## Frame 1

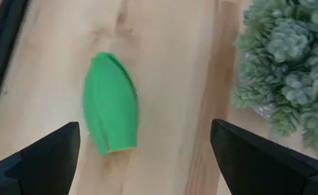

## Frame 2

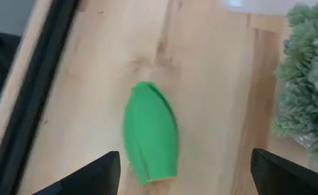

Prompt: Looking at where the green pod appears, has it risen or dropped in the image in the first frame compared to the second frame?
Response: risen

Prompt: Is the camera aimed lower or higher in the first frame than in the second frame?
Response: lower

